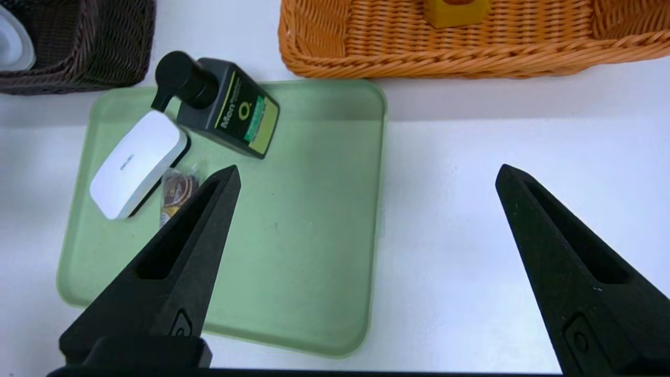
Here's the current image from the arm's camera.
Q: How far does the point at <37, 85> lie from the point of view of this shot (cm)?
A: 35.7
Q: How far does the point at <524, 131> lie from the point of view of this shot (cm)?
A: 30.7
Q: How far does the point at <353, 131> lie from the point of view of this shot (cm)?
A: 34.8
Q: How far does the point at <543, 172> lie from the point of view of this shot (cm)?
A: 29.7
